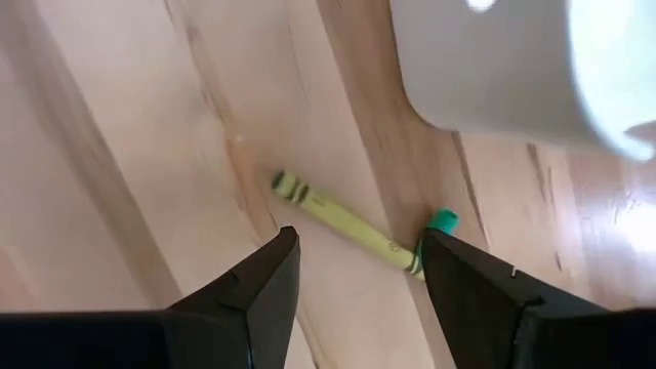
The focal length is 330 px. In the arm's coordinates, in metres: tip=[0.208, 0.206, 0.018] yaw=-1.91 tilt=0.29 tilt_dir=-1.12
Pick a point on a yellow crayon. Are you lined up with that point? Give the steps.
Yellow crayon: at (292, 189)
Spot straight below the gripper: (343, 215)
Gap right in the picture ≈ -0.021 m
Gap up in the picture ≈ 0.013 m
Picture right, in the arm's axes = (cos(yaw), sin(yaw)) = (cos(-1.91), sin(-1.91)) = (-0.333, -0.943)
Picture up, in the arm's axes = (-sin(yaw), cos(yaw)) = (0.943, -0.333)
Move = gap right × picture right + gap up × picture up = -0.021 × (-0.333, -0.943) + 0.013 × (0.943, -0.333) = (0.019, 0.015) m
Goal = tip + move = (0.208, 0.206) + (0.019, 0.015) = (0.227, 0.221) m
Length of the move = √(0.019² + 0.015²) = 0.024 m
Lined up (within 0.02 m)? 0.024 ≥ 0.02, so no
